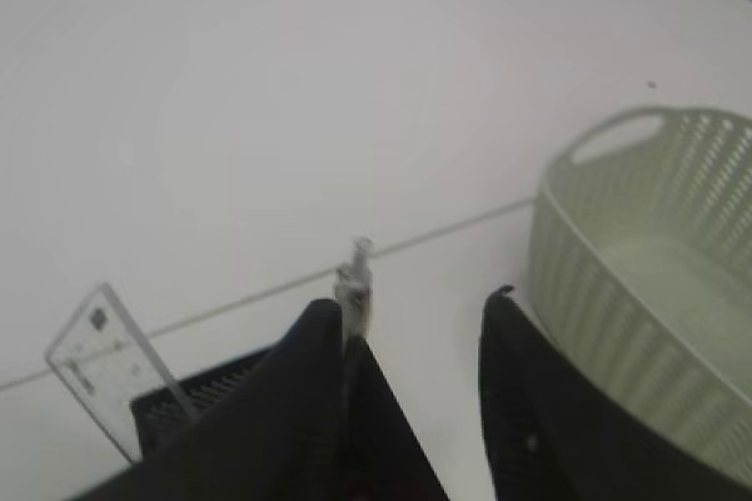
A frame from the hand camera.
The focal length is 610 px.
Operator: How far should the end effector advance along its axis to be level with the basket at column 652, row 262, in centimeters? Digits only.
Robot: 23.3
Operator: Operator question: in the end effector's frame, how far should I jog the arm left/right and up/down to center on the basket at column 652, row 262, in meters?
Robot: right: 0.149, down: 0.109
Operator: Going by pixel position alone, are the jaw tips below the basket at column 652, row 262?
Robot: yes
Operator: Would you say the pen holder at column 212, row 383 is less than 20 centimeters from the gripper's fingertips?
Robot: yes
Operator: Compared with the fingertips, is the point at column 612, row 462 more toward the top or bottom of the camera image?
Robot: bottom
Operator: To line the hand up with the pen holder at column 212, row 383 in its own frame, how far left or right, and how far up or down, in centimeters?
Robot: left: 5.9, down: 5.1
